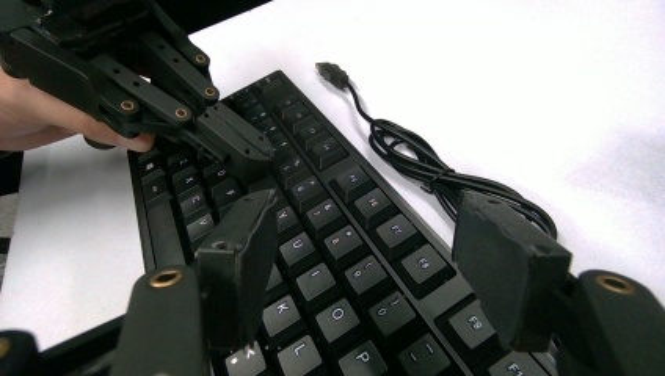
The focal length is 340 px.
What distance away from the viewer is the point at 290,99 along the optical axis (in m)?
0.23

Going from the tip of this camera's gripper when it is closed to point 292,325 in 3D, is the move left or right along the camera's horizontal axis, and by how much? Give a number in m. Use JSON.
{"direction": "left", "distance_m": 0.025}

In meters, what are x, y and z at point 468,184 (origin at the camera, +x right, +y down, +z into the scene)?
(0.068, -0.002, 0.170)

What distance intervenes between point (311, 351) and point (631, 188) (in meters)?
0.17

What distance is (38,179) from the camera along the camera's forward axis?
26.9 cm

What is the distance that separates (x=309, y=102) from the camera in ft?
0.76

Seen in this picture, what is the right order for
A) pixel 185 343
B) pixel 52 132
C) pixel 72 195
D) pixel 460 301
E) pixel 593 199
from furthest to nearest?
pixel 72 195
pixel 52 132
pixel 593 199
pixel 460 301
pixel 185 343

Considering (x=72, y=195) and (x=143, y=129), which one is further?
(x=72, y=195)

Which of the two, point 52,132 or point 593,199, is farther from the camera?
point 52,132

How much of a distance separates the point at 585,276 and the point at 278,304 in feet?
0.36

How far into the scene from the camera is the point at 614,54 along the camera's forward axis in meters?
0.23

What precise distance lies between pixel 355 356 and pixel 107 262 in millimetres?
163

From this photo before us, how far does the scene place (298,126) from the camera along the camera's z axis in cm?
21.3

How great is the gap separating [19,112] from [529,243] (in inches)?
9.44

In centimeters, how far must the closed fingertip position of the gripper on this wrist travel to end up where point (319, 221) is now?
5.3

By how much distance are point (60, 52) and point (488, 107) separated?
0.23m

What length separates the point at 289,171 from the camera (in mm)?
188

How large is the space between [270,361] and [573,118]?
21.0cm

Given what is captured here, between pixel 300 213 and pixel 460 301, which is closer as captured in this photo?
pixel 460 301

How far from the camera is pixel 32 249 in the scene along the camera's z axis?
0.722ft

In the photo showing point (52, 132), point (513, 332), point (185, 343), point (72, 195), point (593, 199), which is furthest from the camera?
point (72, 195)

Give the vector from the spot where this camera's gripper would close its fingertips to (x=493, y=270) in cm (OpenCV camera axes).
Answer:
(2.8, 1.2, -3.5)

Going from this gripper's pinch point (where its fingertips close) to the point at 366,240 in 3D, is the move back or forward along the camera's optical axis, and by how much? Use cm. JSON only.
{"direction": "forward", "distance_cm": 4.2}

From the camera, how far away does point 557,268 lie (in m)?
0.07

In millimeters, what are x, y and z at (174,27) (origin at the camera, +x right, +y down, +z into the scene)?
(-90, -92, 194)

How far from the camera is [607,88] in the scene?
8.24 inches

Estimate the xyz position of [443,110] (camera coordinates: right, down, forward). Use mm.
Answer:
(74, -52, 226)
